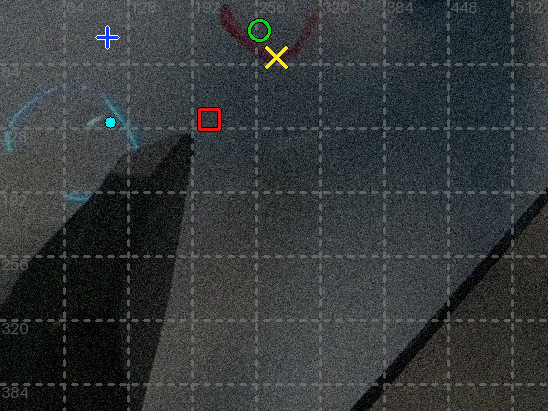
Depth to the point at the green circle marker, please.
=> Roughly 190 mm.
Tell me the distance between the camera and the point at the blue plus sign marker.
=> About 162 mm.
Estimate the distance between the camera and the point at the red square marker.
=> Around 182 mm.
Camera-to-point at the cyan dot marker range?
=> Close to 164 mm.
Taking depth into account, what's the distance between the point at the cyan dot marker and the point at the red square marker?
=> The distance is about 29 mm.
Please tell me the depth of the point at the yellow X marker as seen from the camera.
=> 195 mm.
